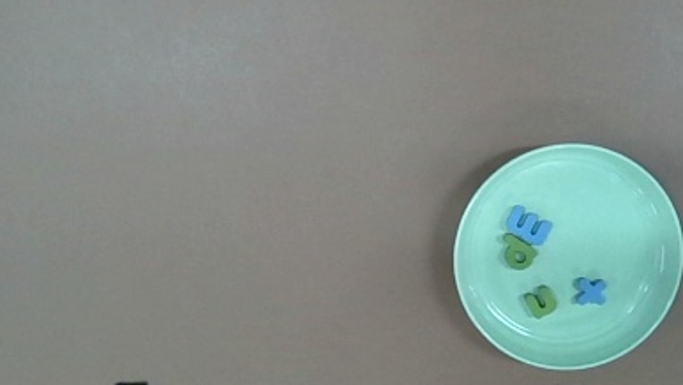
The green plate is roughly 19.8 centimeters across.
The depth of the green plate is 61.0 centimeters.
